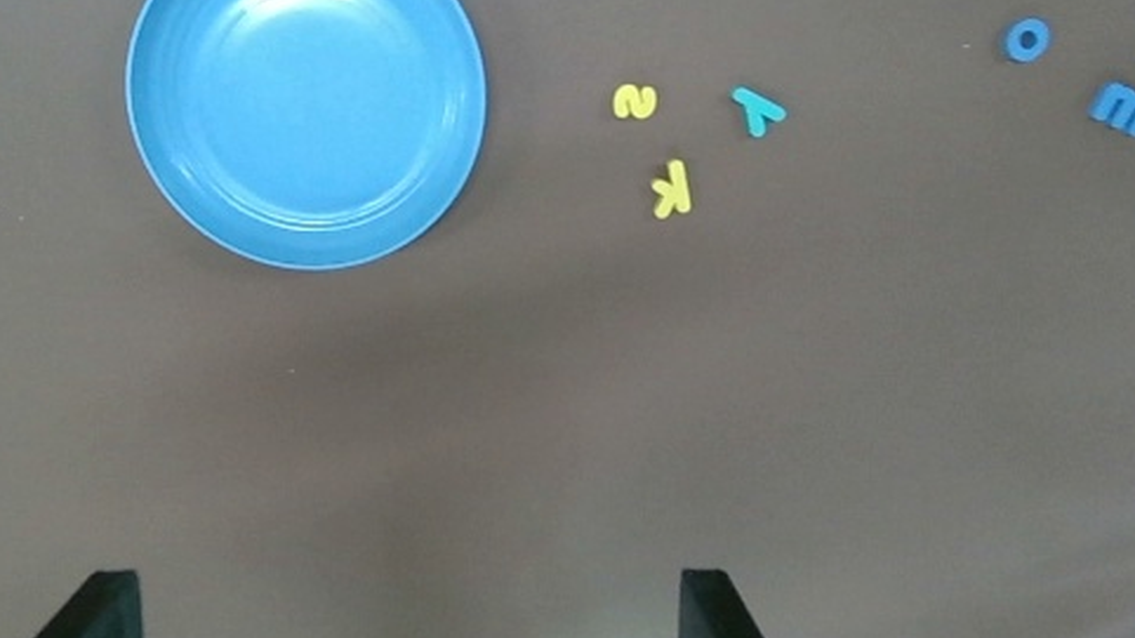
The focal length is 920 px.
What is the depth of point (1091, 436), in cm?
63.1
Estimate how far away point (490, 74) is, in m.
0.533
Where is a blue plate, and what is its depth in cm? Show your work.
Pixel: (304, 57)
Edge pixels: (128, 90), (483, 90)
Span in pixels = 483 - 128 = 355 px
Real span ≈ 19.6 cm
Distance from the camera = focal length × real span / span in pixels = 920 × 19.6 / 355 = 50.8 cm
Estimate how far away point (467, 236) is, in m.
0.560
